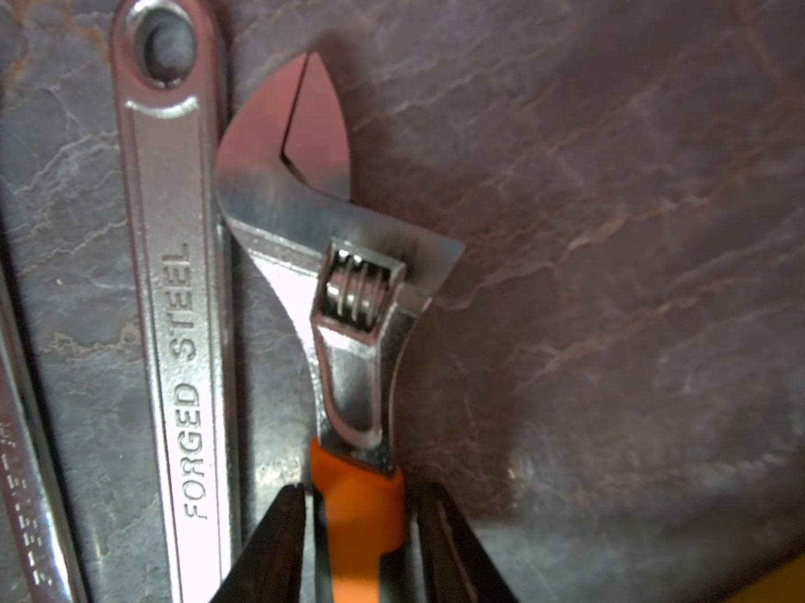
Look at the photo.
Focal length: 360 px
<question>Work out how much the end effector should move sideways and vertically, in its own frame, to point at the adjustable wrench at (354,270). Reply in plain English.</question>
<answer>Aligning the claw with the adjustable wrench at (354,270) in the gripper frame takes 0.1 centimetres left and 5.8 centimetres up.</answer>
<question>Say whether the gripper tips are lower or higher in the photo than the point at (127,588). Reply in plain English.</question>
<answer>In the photo, the gripper tips appear higher than the point at (127,588).</answer>
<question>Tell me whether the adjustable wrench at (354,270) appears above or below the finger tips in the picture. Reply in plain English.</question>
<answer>In the picture, the adjustable wrench at (354,270) is above the finger tips.</answer>
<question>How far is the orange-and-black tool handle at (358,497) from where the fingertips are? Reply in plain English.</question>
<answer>roughly 1.1 centimetres</answer>
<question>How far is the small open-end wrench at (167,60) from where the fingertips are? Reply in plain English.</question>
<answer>roughly 11.7 centimetres</answer>
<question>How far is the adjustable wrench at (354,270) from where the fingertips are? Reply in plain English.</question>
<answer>roughly 5.9 centimetres</answer>
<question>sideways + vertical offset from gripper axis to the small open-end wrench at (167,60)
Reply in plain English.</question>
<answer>It's 4.8 centimetres left and 9.8 centimetres up in the gripper's frame.</answer>
